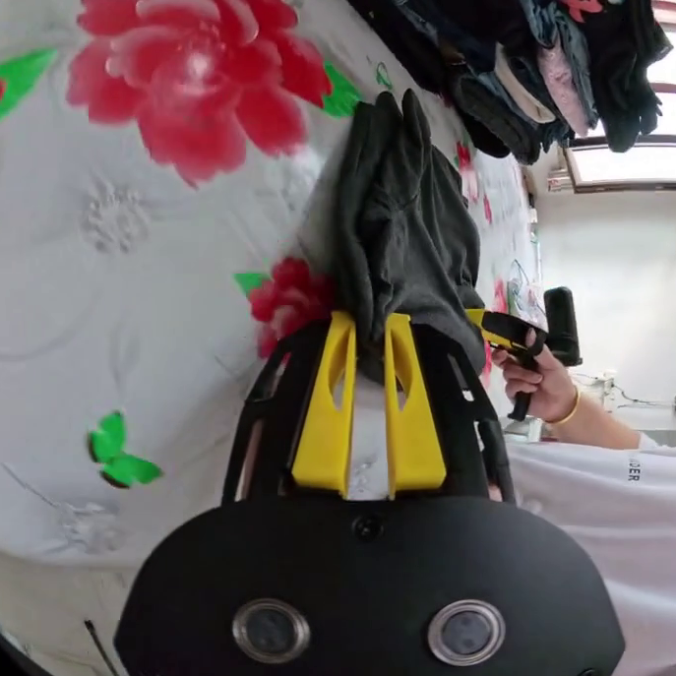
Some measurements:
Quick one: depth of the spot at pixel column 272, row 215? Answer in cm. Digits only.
17.0
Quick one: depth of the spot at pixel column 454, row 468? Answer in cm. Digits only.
6.2
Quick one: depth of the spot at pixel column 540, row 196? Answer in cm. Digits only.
200.5
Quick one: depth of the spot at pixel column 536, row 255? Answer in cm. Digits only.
199.8
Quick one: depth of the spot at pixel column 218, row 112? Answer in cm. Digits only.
12.9
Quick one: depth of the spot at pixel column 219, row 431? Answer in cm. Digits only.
14.5
